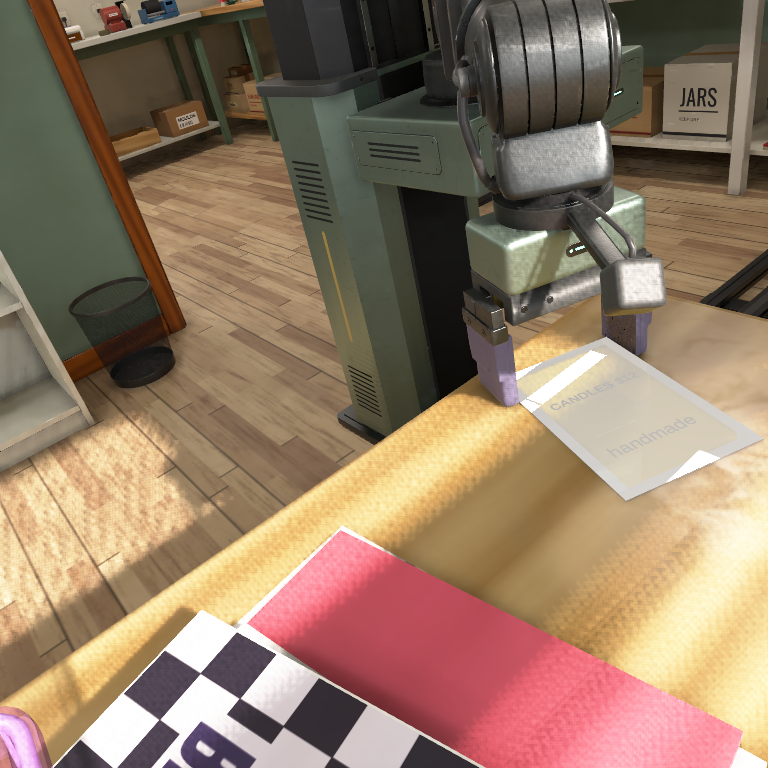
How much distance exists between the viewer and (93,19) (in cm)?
475.6

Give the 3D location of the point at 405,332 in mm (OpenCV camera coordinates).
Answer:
(36, -86, 1114)

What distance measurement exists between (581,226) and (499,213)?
5.5 cm

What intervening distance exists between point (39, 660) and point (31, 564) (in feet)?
1.008

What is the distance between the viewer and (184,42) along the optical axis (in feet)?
17.026

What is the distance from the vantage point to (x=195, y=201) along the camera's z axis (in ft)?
12.939

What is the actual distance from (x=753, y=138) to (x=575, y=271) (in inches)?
101.94

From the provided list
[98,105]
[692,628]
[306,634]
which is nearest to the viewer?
[692,628]

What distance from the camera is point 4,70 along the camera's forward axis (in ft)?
6.225

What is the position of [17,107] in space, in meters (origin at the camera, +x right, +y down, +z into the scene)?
(-1.072, -0.809, 1.945)

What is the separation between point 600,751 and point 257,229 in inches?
127.67

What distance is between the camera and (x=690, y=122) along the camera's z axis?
8.447ft

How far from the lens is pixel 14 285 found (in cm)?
177.4

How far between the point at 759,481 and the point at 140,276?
228.7 cm

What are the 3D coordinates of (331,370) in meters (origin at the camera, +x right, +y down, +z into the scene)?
(-0.159, -0.041, 2.018)

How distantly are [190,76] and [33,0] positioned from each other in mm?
3727

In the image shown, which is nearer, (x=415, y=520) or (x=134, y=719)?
(x=134, y=719)

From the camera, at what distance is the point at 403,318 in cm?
110.1

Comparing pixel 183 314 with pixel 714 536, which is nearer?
pixel 714 536

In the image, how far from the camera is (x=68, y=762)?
24.2cm

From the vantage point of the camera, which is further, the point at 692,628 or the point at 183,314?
the point at 183,314

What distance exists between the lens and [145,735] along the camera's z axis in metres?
0.245

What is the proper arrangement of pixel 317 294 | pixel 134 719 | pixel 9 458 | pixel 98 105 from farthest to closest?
1. pixel 98 105
2. pixel 317 294
3. pixel 9 458
4. pixel 134 719
